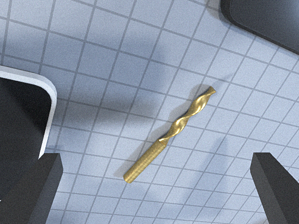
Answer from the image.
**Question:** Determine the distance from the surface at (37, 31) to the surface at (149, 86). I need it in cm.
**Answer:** 5.7

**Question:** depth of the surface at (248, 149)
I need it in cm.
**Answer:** 18.8

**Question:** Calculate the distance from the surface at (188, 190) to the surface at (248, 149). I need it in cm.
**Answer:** 4.7

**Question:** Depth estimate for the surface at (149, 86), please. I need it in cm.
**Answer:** 14.9

